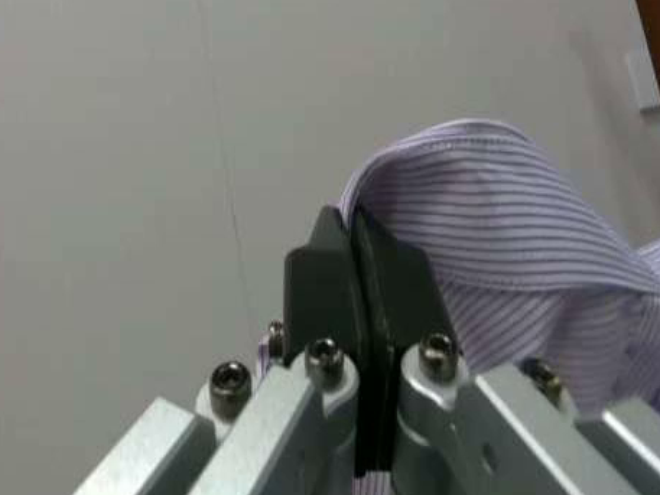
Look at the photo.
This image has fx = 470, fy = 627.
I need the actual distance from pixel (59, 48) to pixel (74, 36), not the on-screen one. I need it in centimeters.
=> Looks like 2.1 cm.
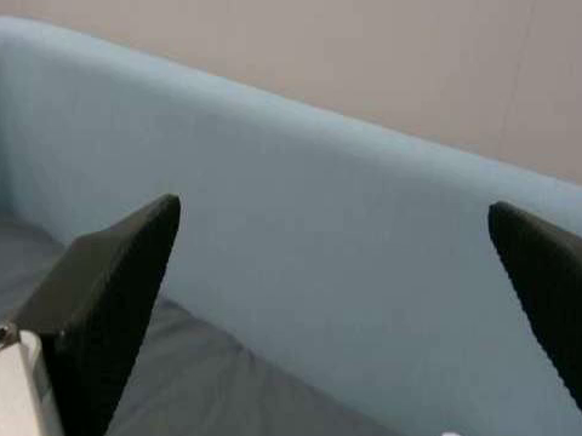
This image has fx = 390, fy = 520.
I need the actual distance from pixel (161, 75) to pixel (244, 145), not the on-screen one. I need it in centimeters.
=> Looks like 22.2 cm.
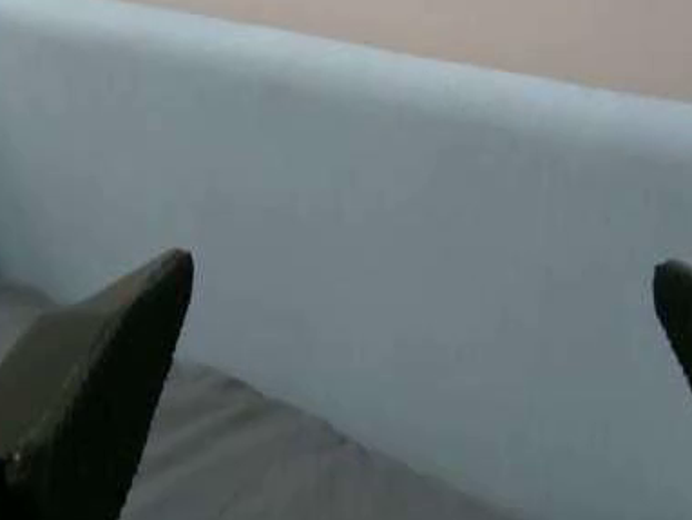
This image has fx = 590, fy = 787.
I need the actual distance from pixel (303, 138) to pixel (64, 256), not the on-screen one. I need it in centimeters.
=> Looks like 47.8 cm.
